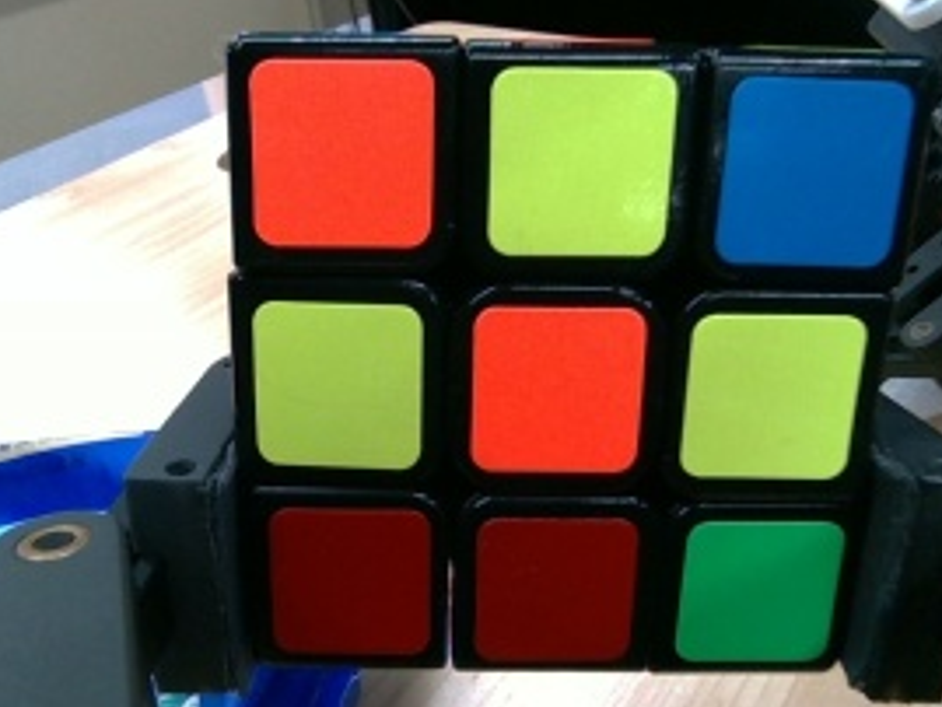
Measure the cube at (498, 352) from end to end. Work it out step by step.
Real size ~ 6.1 cm
Endpoints: (232, 349), (877, 357)
Size in the image = sqrt((877 - 232)**2 + (357 - 349)**2) = 645 px
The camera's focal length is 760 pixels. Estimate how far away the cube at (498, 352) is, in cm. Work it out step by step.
Distance from the camera = focal length * real size / size in the image = 760 * 6.1 / 645 = 7.2 cm
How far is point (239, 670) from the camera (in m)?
0.078
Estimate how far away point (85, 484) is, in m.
0.194
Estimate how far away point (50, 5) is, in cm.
137.6
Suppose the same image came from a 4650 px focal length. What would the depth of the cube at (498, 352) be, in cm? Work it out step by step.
Distance from the camera = focal length * real size / size in the image = 4650 * 6.1 / 645 = 44.0 cm
